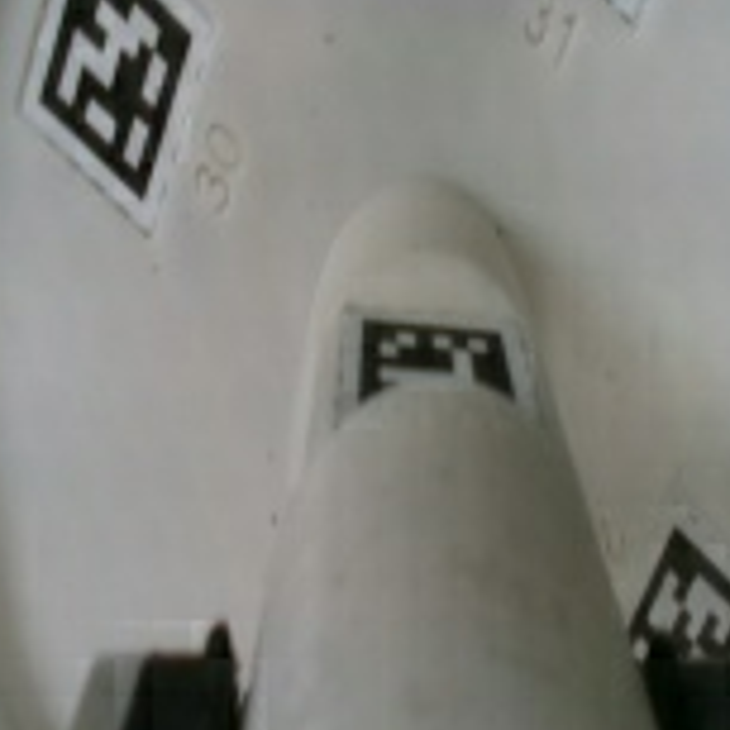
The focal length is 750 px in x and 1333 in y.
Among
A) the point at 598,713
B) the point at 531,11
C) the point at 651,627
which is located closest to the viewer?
the point at 598,713

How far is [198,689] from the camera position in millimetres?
80

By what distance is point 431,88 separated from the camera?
13.1 centimetres

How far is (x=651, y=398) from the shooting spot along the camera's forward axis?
0.141m

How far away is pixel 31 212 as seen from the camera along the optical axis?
14.0 centimetres

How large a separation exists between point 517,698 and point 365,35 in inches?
3.27

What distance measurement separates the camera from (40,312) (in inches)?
5.67

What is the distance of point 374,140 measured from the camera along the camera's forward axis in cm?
13.4

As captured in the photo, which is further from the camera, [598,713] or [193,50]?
[193,50]

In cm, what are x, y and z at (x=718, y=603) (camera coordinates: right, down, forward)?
(7.0, 2.7, 14.9)

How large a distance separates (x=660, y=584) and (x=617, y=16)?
0.064 meters

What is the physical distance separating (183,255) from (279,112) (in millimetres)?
24

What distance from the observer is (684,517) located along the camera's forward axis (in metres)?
0.146

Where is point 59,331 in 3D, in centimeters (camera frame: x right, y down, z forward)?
(-5.8, -0.4, 14.5)

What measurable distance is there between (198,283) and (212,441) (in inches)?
0.71

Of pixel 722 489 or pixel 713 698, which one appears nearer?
pixel 713 698

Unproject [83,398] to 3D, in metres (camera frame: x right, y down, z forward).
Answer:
(-0.054, 0.004, 0.147)

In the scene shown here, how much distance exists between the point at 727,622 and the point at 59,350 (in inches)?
5.26

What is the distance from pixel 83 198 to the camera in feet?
0.455

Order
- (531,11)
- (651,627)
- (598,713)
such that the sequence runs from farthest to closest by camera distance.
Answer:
(651,627), (531,11), (598,713)

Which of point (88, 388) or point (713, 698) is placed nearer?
point (713, 698)

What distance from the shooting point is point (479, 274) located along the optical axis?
0.363 ft
